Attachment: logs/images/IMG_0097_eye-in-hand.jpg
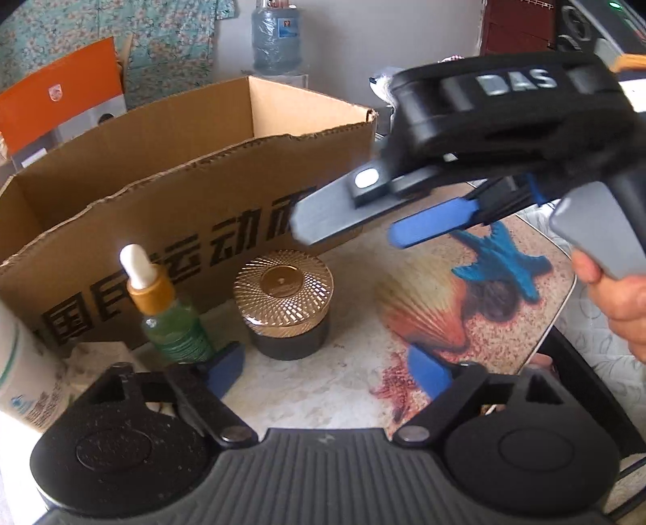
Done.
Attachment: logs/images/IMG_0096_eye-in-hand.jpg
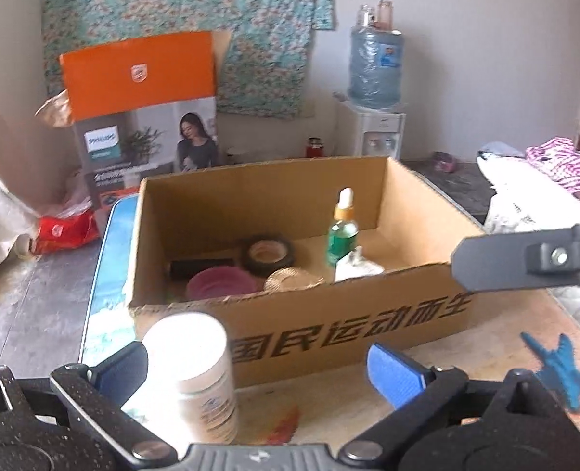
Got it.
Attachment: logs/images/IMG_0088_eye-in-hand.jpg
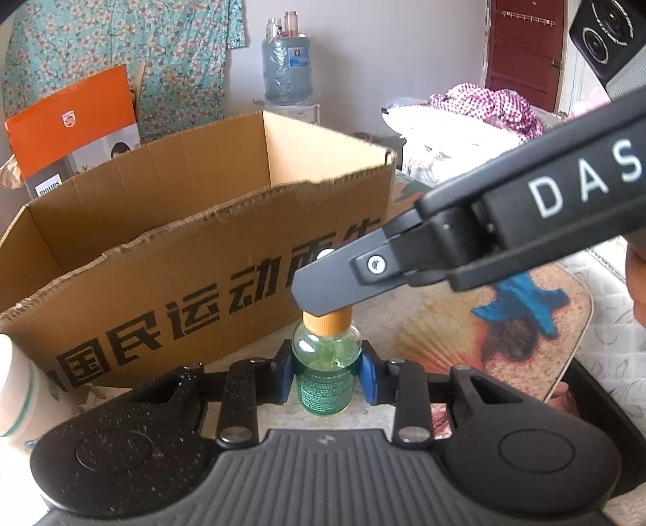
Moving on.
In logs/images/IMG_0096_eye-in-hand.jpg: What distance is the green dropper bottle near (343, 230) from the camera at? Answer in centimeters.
41.6 cm

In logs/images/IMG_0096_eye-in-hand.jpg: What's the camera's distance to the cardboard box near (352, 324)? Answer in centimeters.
28.0 cm

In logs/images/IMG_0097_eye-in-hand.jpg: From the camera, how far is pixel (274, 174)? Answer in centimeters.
17.1 cm

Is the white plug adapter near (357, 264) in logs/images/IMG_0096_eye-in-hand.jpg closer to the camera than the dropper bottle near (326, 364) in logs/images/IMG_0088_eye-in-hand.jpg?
No

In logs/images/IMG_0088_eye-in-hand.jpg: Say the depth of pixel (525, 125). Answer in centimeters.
46.1 cm

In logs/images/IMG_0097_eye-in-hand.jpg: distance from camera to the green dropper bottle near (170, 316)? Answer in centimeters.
13.7 cm

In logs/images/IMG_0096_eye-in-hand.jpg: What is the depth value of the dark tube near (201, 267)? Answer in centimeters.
41.0 cm

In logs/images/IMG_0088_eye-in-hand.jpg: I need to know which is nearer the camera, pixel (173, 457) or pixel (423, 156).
Pixel (173, 457)

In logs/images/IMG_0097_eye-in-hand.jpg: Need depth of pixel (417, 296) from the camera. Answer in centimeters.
22.9 cm

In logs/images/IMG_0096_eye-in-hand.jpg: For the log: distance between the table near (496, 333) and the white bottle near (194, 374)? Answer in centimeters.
34.2 cm

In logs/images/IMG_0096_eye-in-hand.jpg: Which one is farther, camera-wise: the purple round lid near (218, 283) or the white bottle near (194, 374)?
The purple round lid

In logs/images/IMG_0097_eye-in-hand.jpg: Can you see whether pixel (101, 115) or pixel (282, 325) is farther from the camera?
Pixel (101, 115)

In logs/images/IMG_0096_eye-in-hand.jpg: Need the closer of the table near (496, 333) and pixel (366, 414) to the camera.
Pixel (366, 414)

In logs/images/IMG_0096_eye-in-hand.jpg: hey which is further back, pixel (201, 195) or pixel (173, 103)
Pixel (173, 103)

